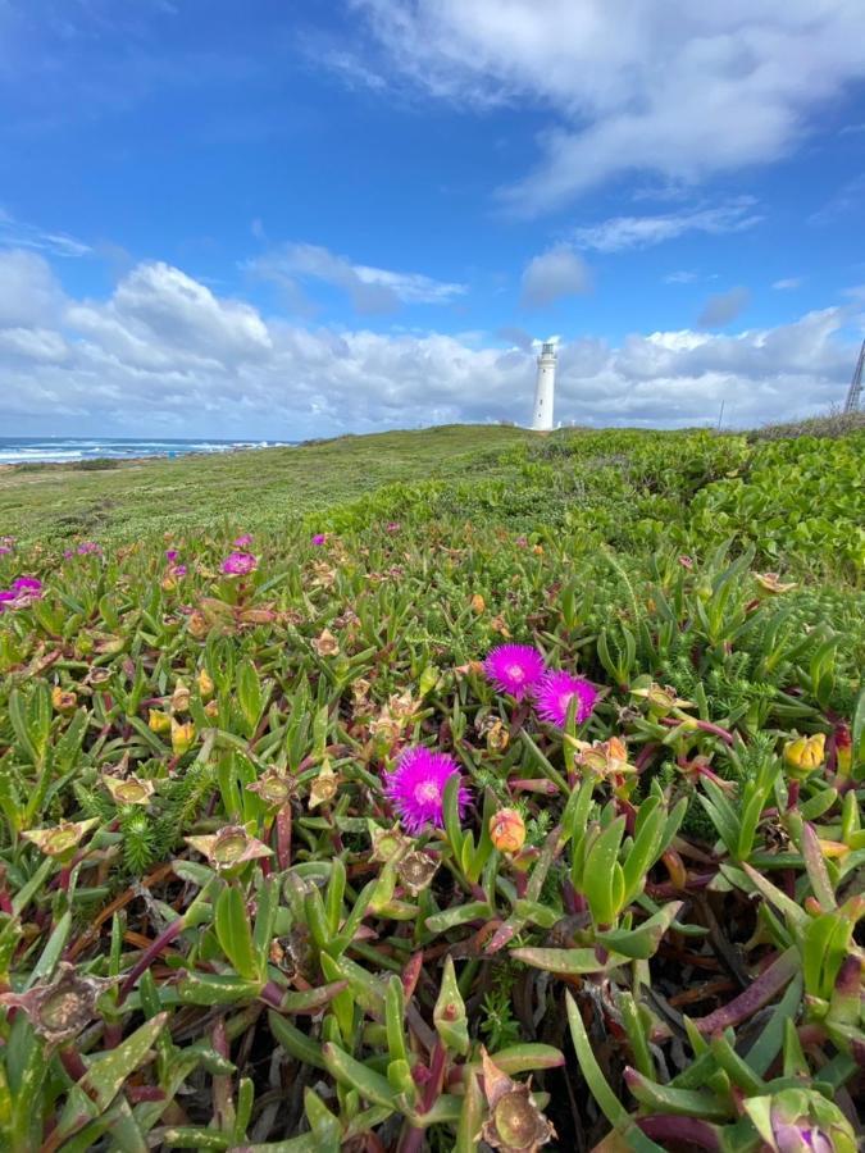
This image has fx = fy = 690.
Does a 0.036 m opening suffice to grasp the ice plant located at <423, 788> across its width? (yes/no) no
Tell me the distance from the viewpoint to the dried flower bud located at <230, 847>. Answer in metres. 0.339 m
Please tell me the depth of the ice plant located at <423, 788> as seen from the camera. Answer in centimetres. 42.5 cm
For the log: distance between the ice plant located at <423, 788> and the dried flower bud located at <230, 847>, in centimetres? 12.7 cm
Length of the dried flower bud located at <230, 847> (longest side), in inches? 1.6 in
